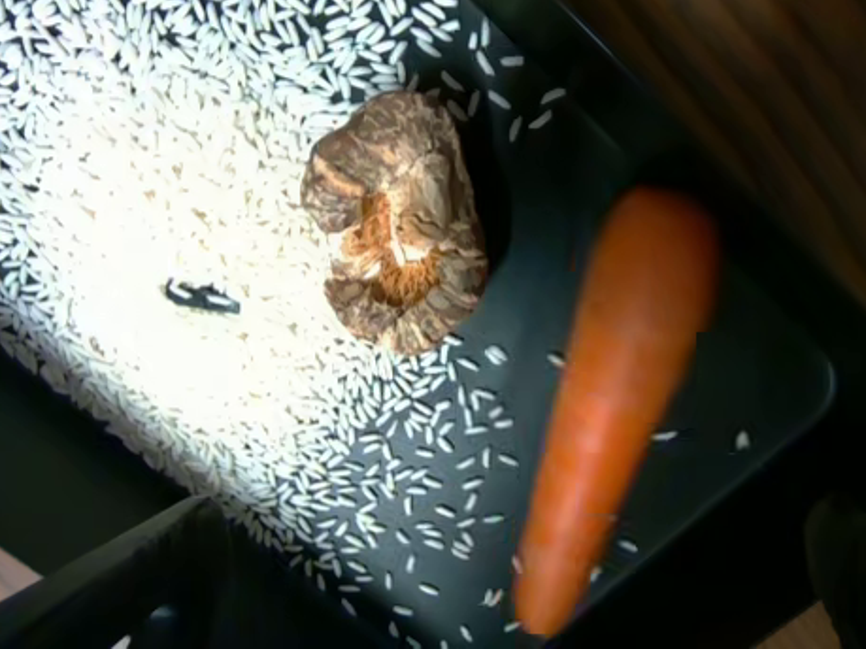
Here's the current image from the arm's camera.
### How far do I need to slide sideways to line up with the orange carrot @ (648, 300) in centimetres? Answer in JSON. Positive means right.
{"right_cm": 3.0}

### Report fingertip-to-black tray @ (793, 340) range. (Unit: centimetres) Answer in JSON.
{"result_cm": 11.4}

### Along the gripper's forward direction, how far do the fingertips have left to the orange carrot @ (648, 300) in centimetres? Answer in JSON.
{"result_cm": 5.5}

